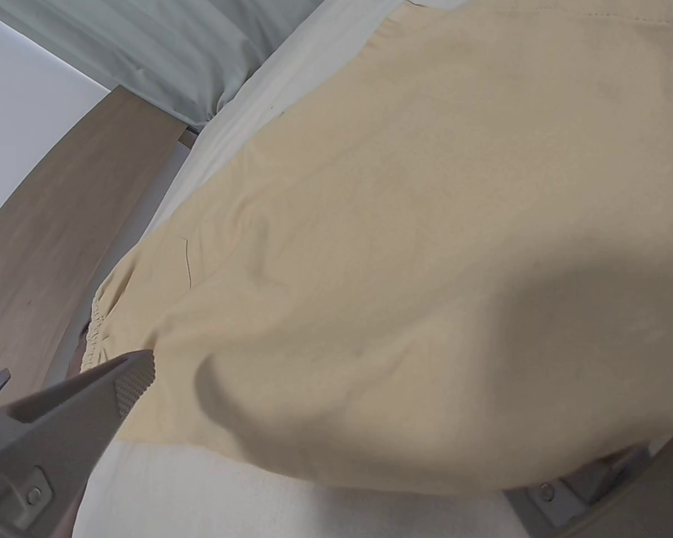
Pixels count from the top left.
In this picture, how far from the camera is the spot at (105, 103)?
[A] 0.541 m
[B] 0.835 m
B
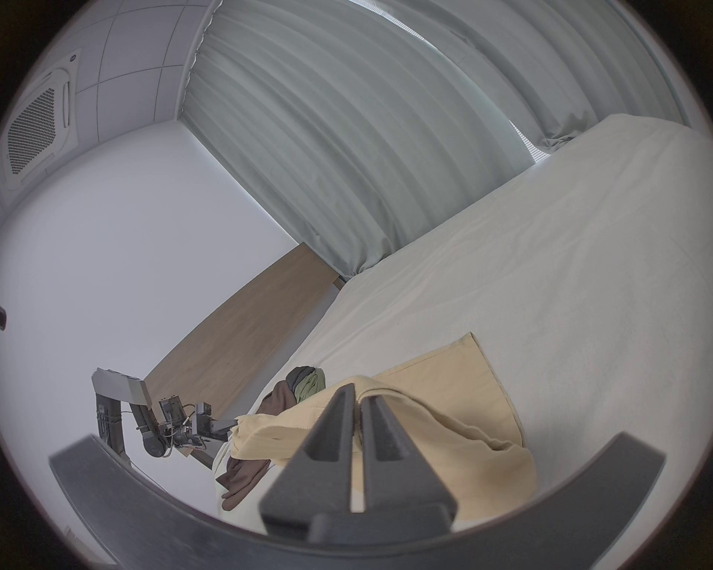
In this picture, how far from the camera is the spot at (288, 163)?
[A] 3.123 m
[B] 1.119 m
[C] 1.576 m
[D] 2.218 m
B
